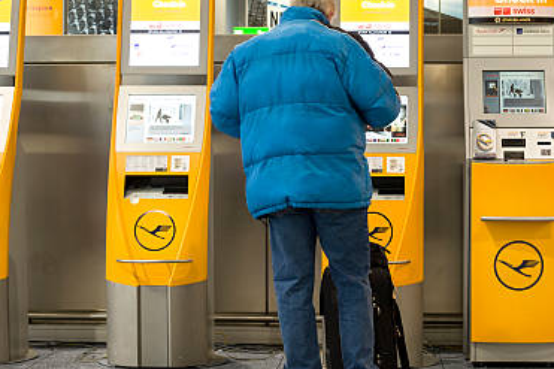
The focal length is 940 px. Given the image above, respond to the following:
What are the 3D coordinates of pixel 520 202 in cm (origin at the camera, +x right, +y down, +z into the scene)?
(114, 8, 433)

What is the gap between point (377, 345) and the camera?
12.4ft

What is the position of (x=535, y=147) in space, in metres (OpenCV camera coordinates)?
(1.22, -0.18, 4.36)

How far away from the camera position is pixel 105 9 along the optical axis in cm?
2318

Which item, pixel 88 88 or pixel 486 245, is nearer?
pixel 486 245

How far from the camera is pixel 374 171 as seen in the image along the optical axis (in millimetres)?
4346

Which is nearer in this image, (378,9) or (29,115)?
(378,9)

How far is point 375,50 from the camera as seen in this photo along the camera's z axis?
14.5 ft

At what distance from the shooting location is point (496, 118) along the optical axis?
14.5ft

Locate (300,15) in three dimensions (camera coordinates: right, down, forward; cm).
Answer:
(9, -64, 356)

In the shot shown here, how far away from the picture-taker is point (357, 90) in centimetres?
340

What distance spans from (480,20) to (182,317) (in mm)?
2012

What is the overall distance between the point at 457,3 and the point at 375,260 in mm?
6158

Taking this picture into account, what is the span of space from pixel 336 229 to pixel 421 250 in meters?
1.04

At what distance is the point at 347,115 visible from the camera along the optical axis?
342 cm

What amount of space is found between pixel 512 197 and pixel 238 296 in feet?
5.41

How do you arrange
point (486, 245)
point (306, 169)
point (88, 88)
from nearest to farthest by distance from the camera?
point (306, 169), point (486, 245), point (88, 88)

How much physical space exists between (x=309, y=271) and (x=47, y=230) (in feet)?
7.52

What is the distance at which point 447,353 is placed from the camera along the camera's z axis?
4823 millimetres

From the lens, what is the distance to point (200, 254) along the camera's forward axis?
175 inches

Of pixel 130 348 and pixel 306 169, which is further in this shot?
pixel 130 348

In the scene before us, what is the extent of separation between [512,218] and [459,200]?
728 millimetres

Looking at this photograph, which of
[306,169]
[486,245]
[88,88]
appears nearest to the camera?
[306,169]
